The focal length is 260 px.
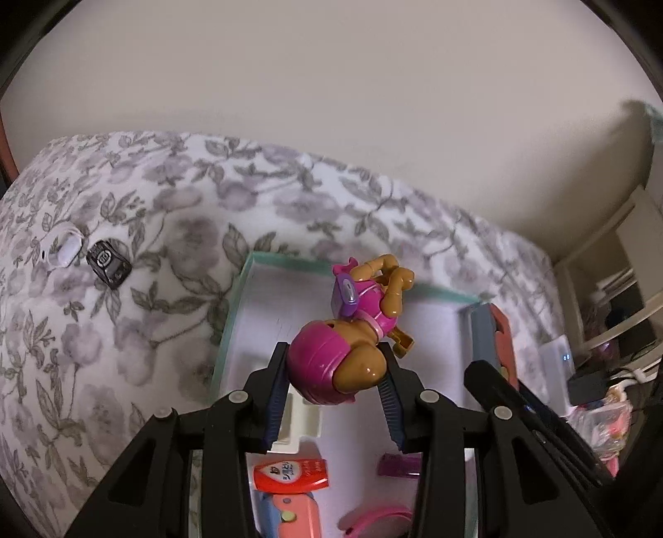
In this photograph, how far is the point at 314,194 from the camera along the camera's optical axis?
0.288 m

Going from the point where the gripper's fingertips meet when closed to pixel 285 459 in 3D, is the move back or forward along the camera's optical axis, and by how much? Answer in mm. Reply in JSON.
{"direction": "forward", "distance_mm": 22}

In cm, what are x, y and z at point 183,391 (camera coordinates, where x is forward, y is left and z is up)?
(16.5, 11.7, -8.5)

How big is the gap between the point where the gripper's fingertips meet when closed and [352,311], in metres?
0.031

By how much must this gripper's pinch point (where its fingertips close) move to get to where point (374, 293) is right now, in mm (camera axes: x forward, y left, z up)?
(-14, -20, 31)

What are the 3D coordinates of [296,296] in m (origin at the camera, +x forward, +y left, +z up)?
(0.220, 0.029, -0.011)

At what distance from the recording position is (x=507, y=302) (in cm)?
28.0

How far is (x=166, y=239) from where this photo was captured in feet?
0.723

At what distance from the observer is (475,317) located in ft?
0.498

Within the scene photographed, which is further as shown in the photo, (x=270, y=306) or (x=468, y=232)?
(x=468, y=232)

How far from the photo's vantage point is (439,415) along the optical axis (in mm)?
65

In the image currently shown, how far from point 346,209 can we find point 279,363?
0.227 metres

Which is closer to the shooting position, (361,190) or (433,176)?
(361,190)

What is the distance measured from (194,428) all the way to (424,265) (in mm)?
267

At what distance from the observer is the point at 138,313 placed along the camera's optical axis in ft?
0.597

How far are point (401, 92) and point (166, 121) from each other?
39.0 centimetres

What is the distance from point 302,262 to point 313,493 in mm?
190

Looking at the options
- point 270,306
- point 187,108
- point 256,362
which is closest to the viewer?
point 256,362

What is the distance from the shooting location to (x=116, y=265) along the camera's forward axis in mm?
176

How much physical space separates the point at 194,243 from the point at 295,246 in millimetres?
103

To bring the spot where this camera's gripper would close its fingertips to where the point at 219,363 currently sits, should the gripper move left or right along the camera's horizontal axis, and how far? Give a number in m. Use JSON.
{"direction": "left", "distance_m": 0.077}

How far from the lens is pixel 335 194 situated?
0.967 ft

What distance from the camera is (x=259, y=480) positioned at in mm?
129

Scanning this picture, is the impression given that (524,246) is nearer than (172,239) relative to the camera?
No

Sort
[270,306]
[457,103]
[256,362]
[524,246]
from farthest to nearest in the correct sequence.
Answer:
1. [524,246]
2. [457,103]
3. [270,306]
4. [256,362]

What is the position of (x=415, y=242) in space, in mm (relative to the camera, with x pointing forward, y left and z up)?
(287, -100, 50)

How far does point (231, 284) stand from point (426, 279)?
199 millimetres
